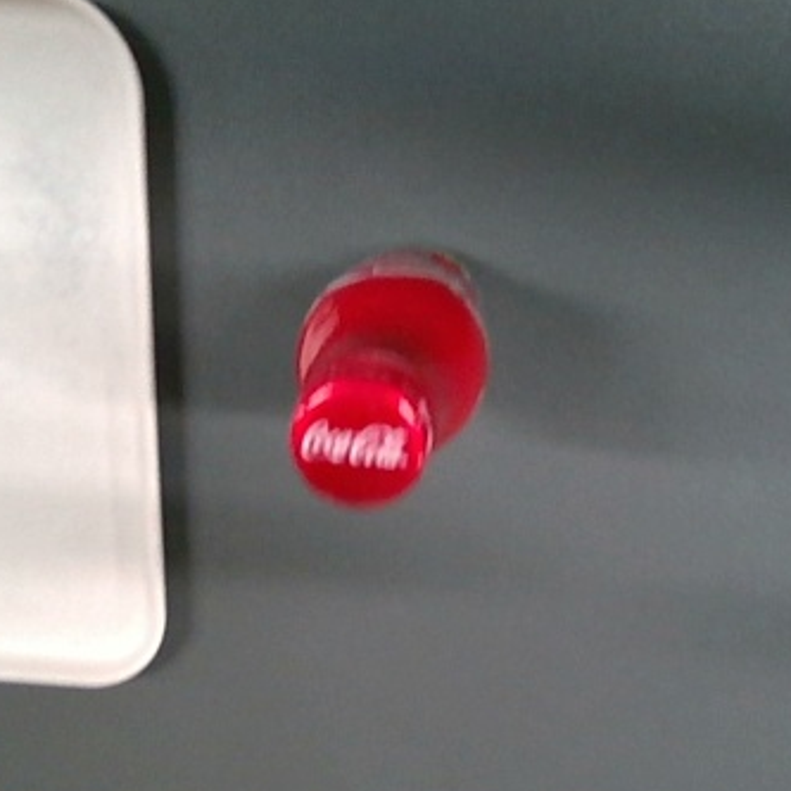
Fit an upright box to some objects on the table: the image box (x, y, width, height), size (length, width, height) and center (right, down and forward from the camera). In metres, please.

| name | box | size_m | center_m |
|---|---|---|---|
| red Coca-Cola bottle | [290, 252, 199, 254] | [0.041, 0.039, 0.182] | [0.002, -0.020, 0.260] |

